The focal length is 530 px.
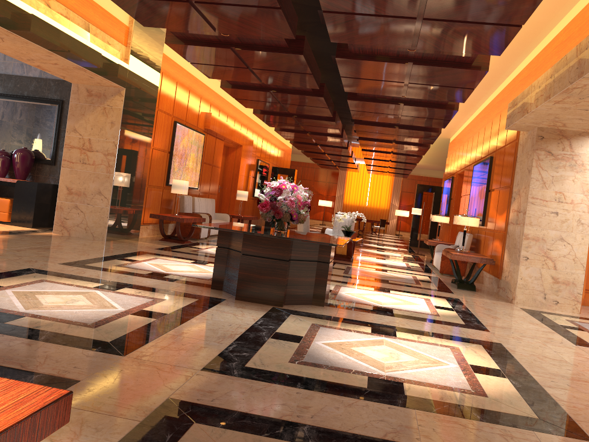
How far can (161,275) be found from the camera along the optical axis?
262 inches

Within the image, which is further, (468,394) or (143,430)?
(468,394)

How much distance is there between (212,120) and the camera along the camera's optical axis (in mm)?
13965

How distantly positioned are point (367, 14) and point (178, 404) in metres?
4.71

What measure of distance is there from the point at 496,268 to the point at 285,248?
532 cm

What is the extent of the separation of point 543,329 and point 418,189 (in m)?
15.1

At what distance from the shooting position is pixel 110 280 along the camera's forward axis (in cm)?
590

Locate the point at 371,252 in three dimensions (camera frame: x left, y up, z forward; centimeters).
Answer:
(-220, -89, 1523)

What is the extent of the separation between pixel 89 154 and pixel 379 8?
6134mm

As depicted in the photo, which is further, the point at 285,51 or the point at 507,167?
the point at 507,167

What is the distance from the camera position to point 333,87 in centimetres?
1349

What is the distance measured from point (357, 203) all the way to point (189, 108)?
21247 mm

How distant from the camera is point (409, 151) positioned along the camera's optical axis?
1737 centimetres

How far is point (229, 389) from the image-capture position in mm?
3087

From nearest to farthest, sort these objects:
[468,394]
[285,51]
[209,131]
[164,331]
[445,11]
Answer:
[468,394], [164,331], [445,11], [285,51], [209,131]

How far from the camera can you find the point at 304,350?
4094mm

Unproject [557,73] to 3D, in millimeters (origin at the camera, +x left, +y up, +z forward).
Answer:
(-3079, 1726, 6163)

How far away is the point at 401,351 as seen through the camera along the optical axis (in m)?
4.45

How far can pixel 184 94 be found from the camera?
1223 cm

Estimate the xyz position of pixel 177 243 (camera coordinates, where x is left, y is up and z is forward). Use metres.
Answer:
(2.33, -0.45, 10.68)

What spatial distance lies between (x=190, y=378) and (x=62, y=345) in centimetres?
93

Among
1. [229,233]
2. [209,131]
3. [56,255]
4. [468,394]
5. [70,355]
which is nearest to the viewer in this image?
[70,355]

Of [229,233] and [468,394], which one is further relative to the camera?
[229,233]
